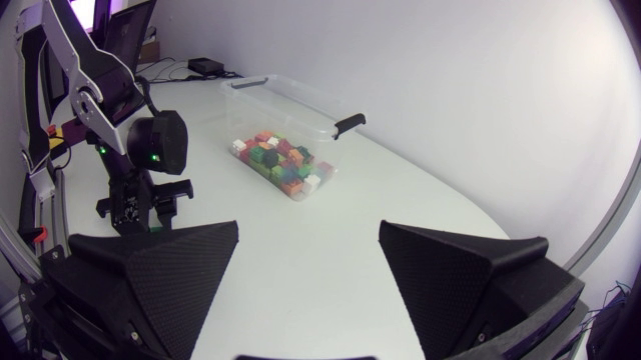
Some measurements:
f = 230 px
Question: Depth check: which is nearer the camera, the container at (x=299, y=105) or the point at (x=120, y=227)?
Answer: point at (x=120, y=227)

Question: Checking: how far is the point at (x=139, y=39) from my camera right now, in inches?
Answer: 25.7

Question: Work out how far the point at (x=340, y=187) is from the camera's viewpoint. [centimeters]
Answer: 53.0

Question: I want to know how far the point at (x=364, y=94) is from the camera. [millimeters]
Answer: 744

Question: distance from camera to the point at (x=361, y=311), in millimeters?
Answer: 294

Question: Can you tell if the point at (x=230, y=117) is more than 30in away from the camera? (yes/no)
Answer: No.

